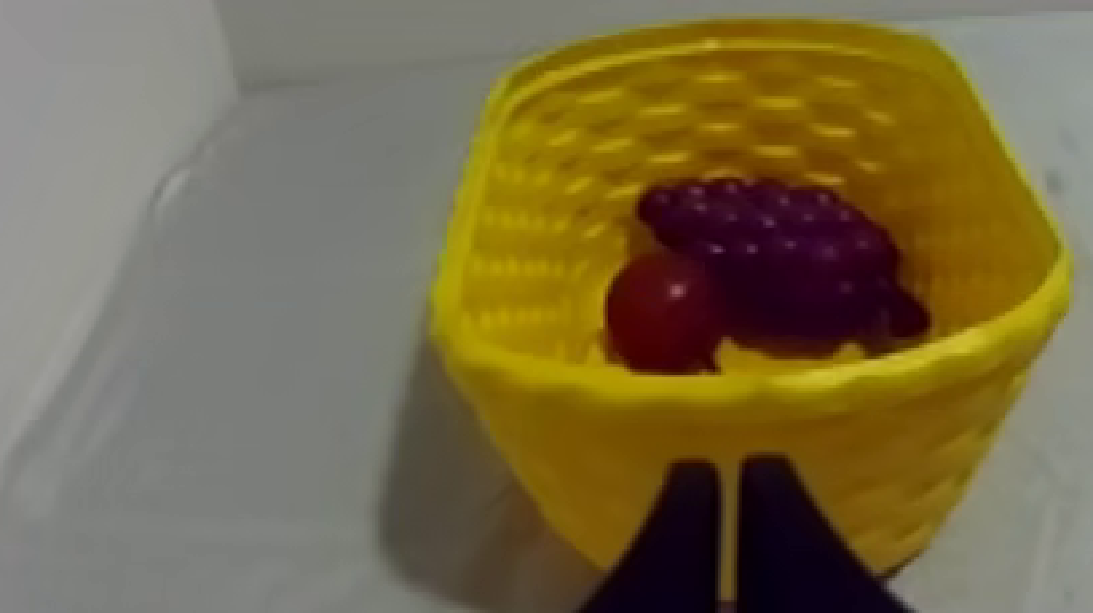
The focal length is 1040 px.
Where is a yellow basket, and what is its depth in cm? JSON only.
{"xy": [609, 437], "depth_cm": 25.9}
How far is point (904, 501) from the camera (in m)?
0.29
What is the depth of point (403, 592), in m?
0.34
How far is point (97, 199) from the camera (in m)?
0.50
